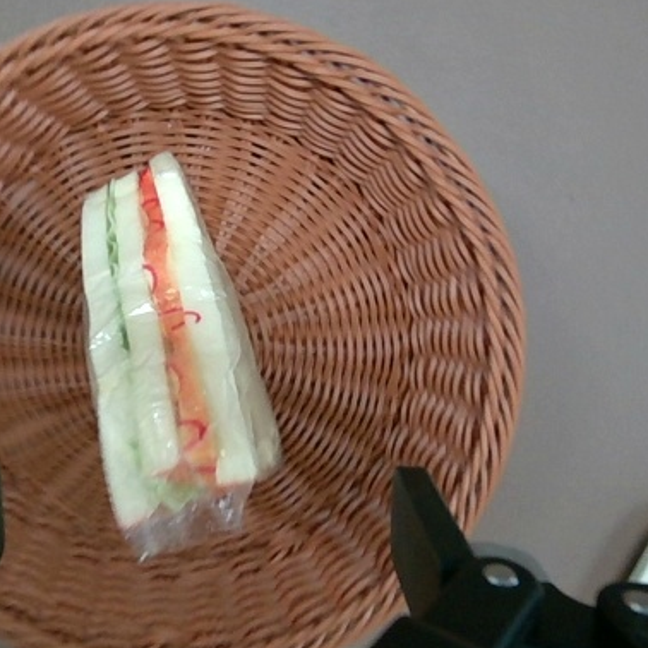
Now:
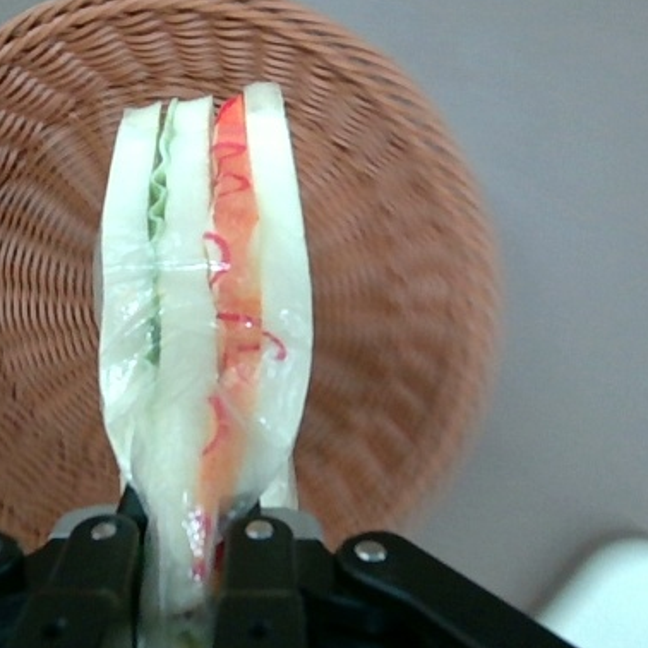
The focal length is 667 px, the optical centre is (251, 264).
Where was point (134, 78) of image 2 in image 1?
[96, 118]
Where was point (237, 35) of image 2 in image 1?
[202, 56]
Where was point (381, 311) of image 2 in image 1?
[392, 320]
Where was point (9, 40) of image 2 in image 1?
out of view
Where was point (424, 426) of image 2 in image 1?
[463, 431]
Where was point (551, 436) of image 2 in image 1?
[581, 417]
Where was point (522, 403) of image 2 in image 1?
[547, 389]
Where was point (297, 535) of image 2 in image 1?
on the gripper
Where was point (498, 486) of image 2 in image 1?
[538, 479]
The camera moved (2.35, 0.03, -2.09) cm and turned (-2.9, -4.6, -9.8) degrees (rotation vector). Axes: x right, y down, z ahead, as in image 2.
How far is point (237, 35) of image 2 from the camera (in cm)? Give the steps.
Same point in image 1: (202, 56)
Lens distortion: small
Without the rotation = (202, 56) rotated by (2.9, 4.6, 9.8) degrees = (295, 18)
Shift in x = 295 - 237 = 58 px
Pixels from centre = 295 - 251 = 44 px
Depth = (focal length · move right - pixels from centre · move ahead) / shift = (667 · 2.35 - 44 · (-2.09)) / 58 = (1567.45 - (-91.96)) / 58 = 1659.41 / 58 = 28.6 cm
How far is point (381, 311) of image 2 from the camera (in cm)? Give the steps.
Same point in image 1: (392, 320)
Lens distortion: small
Without the rotation = (392, 320) rotated by (2.9, 4.6, 9.8) degrees = (439, 315)
Shift in x = 439 - 381 = 58 px
Pixels from centre = 439 - 251 = 188 px
Depth = (focal length · move right - pixels from centre · move ahead) / shift = (667 · 2.35 - 188 · (-2.09)) / 58 = (1567.45 - (-392.92)) / 58 = 1960.37 / 58 = 33.8 cm
